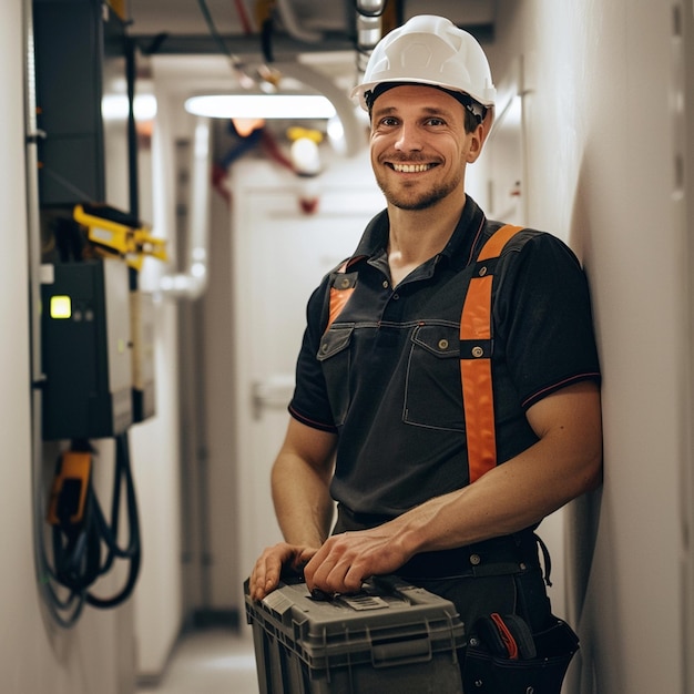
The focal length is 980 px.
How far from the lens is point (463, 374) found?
1614 millimetres

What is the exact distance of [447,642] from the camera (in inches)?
52.8

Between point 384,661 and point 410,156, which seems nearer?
point 384,661

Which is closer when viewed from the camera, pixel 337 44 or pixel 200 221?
pixel 337 44

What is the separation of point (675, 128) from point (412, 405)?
0.70m

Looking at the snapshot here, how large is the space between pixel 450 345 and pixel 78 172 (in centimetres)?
135

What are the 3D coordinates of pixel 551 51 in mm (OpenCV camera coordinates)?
(440, -635, 2098)

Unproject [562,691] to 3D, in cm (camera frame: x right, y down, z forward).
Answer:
(47, 75, 212)

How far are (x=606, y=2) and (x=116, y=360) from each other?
1.69 m

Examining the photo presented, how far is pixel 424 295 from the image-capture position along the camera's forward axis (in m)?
1.73

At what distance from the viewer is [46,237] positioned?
8.84ft

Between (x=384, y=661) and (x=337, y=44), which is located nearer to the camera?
(x=384, y=661)

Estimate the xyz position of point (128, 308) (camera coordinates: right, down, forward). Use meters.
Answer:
(-0.65, -0.11, 2.91)

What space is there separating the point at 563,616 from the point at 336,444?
64 centimetres

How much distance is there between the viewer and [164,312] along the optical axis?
4.62m

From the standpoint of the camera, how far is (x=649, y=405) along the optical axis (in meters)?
1.28

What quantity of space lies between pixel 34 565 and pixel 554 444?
5.00 ft

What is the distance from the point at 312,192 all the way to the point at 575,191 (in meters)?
3.21

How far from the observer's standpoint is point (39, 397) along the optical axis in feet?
8.07

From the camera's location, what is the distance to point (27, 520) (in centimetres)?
242

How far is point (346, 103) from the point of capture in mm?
3623

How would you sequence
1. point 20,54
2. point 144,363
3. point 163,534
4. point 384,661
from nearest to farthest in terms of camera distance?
point 384,661 → point 20,54 → point 144,363 → point 163,534

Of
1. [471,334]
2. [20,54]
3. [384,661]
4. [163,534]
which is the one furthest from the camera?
[163,534]
